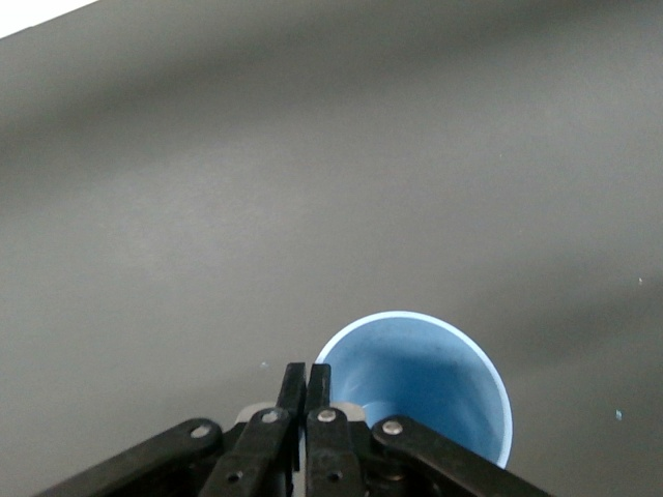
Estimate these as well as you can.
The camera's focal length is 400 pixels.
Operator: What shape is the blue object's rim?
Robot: The rim is round.
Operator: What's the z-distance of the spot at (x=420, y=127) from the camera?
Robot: 45.5 centimeters.
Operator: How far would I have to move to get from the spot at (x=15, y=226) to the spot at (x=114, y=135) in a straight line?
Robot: 17.4 centimeters.
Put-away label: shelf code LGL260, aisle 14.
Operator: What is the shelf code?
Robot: The shelf code is LGL260.
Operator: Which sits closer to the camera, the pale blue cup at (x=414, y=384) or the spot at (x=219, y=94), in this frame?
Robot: The pale blue cup at (x=414, y=384).
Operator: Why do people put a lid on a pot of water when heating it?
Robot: A lid traps heat so the water boils faster.
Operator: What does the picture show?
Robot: A black gripper is positioned over a plain grey surface beside an open, empty-looking blue cup.
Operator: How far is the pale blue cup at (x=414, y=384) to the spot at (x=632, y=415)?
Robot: 41.2 centimeters.
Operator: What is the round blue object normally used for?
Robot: Holding drinks
